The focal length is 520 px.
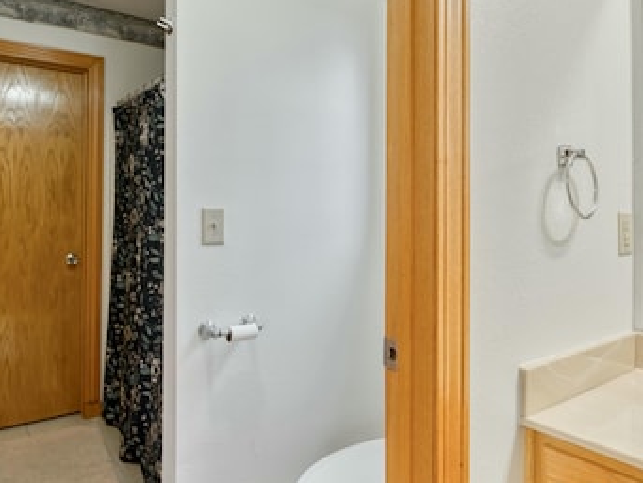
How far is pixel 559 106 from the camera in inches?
44.8

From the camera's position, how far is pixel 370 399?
2.31 m

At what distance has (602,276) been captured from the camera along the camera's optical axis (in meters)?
1.28

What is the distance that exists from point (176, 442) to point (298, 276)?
2.30 feet

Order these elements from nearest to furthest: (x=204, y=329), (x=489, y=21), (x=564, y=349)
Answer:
(x=489, y=21)
(x=564, y=349)
(x=204, y=329)

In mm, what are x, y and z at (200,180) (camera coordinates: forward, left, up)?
(1764, 400, 209)

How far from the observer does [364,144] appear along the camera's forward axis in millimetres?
2216

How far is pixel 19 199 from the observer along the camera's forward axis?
299 cm

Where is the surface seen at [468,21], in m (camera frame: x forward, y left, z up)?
(0.92, -0.27, 0.40)

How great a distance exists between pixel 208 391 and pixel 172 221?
1.93ft

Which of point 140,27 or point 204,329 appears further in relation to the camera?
point 140,27

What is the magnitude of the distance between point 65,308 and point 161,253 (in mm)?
1283

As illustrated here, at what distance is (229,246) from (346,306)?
0.61m

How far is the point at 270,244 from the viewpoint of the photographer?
76.8 inches

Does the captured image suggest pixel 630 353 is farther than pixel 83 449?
No

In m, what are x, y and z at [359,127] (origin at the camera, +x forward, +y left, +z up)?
(2.19, -0.16, 0.49)

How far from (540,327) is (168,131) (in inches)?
50.4

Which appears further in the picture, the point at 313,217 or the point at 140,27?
the point at 140,27

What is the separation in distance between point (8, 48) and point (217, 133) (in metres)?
1.82

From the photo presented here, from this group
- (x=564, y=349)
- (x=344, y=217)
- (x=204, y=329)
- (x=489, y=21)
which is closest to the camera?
(x=489, y=21)

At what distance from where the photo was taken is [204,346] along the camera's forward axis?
70.9 inches

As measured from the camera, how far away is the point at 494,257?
3.30ft

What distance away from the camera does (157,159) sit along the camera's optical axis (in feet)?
7.49
